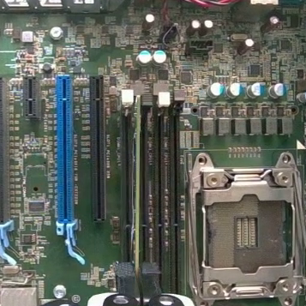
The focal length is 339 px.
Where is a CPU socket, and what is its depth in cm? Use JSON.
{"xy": [248, 225], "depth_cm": 21.9}
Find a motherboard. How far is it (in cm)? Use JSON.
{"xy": [34, 50], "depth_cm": 21.6}
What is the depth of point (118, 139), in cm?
21.8
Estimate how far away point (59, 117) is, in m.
0.208
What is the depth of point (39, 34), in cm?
21.6
